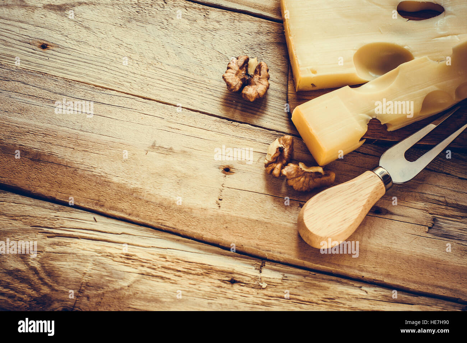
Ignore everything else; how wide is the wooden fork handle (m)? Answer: Edge to edge, the wooden fork handle spans 0.030m.
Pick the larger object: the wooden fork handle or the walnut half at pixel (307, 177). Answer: In reality, between the wooden fork handle and the walnut half at pixel (307, 177), the bigger object is the wooden fork handle.
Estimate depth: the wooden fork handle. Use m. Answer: From the viewpoint of this photo, the wooden fork handle is 0.195m away.
